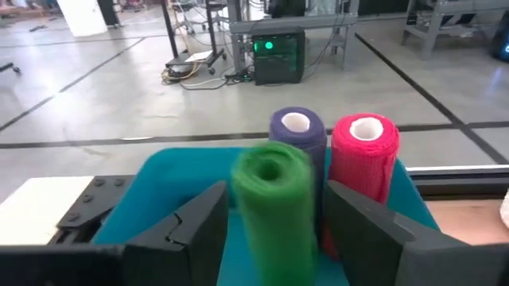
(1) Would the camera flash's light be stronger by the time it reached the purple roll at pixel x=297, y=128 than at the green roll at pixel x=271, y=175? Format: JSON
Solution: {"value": "no"}
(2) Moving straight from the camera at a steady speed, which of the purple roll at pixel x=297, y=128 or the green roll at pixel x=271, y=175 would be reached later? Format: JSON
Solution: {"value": "the purple roll"}
